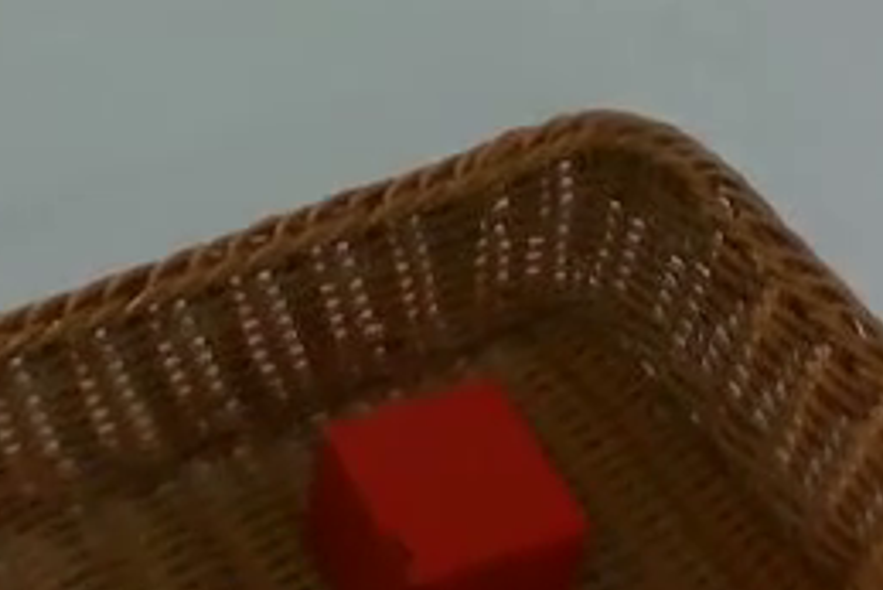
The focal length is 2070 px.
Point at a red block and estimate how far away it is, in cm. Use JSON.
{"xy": [451, 530], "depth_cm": 49.1}
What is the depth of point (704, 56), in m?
0.715
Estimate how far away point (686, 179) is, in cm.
57.9
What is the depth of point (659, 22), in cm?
72.5
